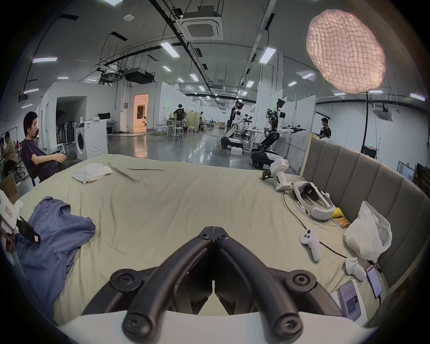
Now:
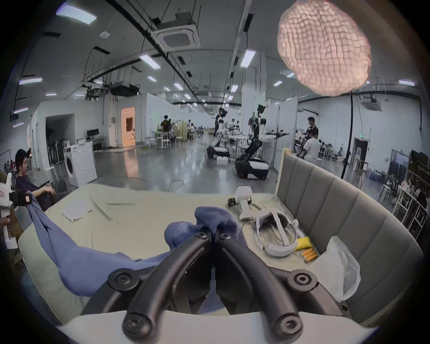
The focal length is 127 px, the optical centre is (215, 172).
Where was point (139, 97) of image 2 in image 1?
[154, 85]
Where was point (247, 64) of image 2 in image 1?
[266, 61]
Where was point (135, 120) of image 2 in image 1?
[148, 107]
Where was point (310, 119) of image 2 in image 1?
[323, 120]
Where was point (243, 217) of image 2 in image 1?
[281, 187]
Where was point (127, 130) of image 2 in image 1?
[138, 117]
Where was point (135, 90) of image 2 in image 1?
[150, 77]
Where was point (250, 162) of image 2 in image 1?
[267, 153]
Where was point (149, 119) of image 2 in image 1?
[162, 107]
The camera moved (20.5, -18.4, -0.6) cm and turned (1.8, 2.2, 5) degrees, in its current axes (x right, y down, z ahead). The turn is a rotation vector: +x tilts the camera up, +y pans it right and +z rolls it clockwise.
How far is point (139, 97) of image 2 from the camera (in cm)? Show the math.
Match in image 1: (154, 85)
Lens distortion: too large to triangulate
Estimated depth ~ 543.0 cm
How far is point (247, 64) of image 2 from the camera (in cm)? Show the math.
Match in image 1: (266, 61)
Lens distortion: too large to triangulate
Estimated depth ~ 328.1 cm
